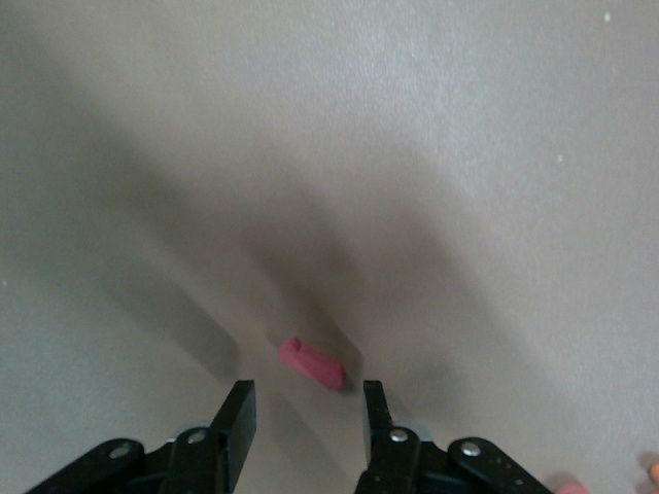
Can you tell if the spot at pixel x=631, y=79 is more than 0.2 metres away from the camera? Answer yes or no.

No

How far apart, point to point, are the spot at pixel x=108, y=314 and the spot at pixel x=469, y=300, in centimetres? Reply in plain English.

The real-world distance between the spot at pixel x=108, y=314 and the spot at pixel x=469, y=300 is approximately 15 centimetres.

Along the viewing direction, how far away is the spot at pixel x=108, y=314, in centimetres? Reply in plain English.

The distance from the camera to the spot at pixel x=108, y=314 is 17 centimetres.

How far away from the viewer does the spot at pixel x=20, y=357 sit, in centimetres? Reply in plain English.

The distance between the lens and the spot at pixel x=20, y=357 is 18 centimetres.

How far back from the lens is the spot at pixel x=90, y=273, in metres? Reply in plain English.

The estimated depth of the spot at pixel x=90, y=273 from the camera is 0.16 metres.

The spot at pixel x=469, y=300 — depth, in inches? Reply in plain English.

The camera sees the spot at pixel x=469, y=300 at a depth of 6 inches.

